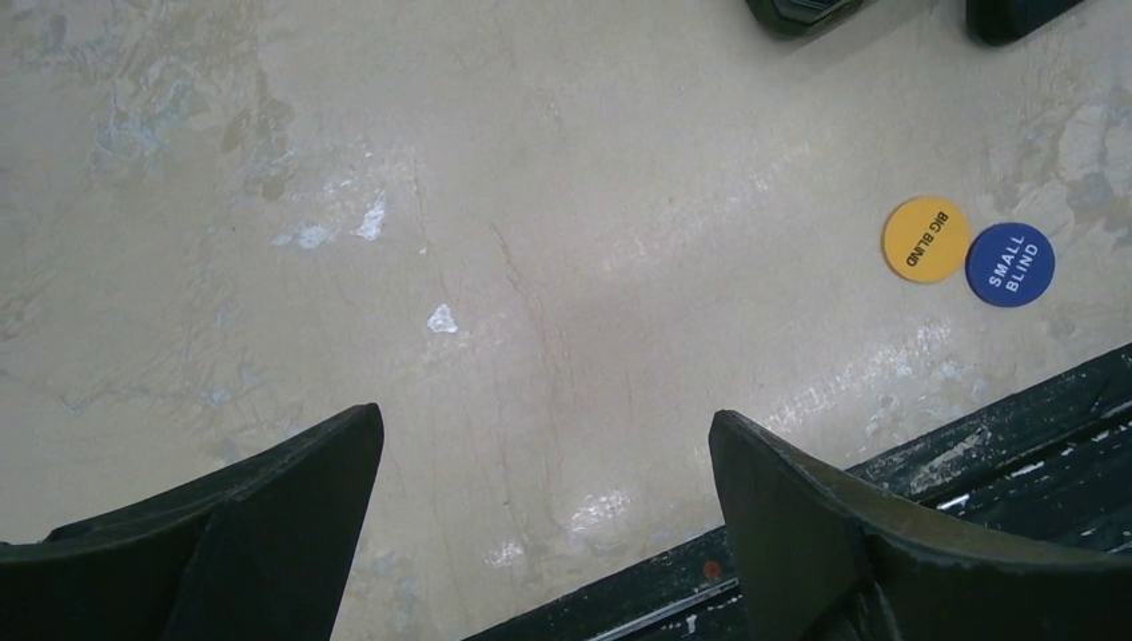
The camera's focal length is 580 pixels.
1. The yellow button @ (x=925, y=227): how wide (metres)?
0.049 m.
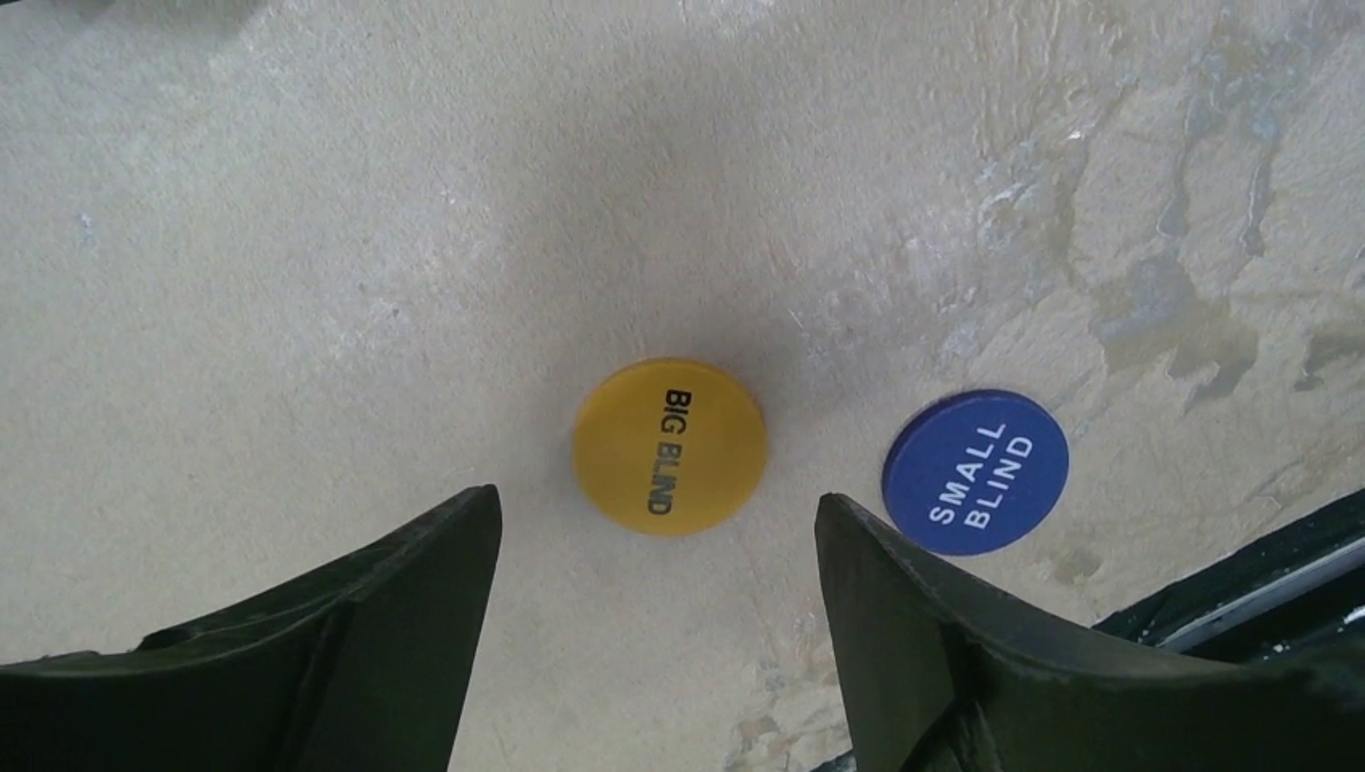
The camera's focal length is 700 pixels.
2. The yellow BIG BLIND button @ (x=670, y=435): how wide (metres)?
0.047 m.
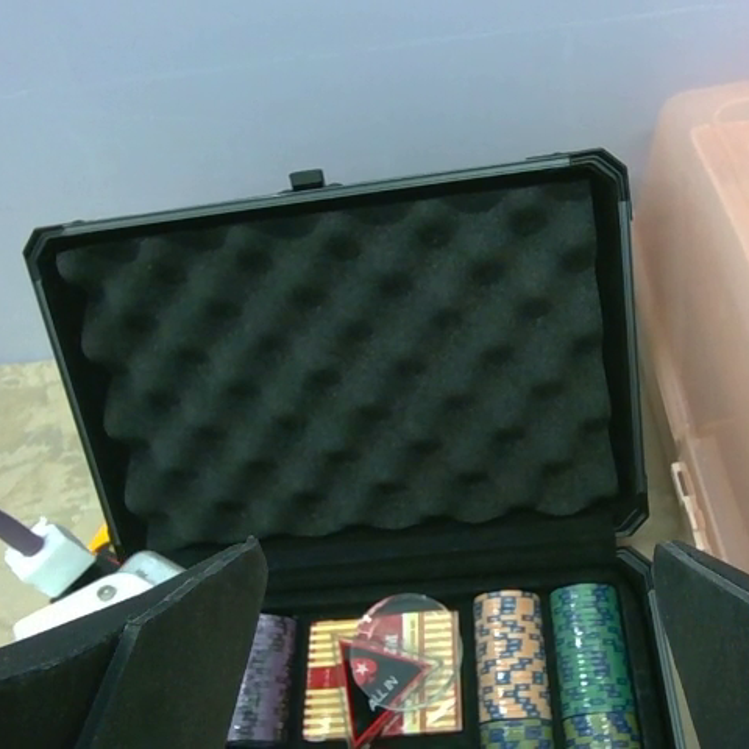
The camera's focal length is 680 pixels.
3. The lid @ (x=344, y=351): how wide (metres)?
0.200 m.
